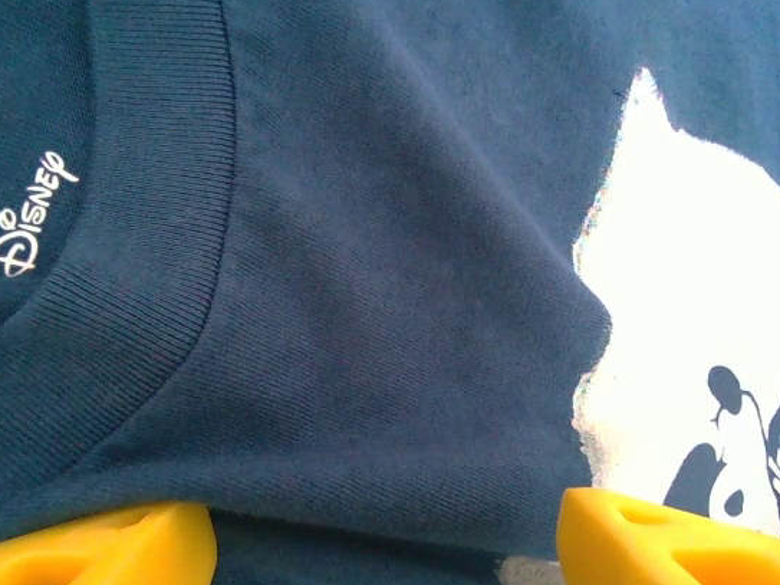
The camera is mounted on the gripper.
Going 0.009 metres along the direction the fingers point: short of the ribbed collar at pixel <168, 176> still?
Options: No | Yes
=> Yes
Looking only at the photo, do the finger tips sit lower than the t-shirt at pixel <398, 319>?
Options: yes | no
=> yes
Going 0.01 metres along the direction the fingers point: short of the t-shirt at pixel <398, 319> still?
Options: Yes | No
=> Yes
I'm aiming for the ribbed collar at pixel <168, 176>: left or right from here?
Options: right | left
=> left
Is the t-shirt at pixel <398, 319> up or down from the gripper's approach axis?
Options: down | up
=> up
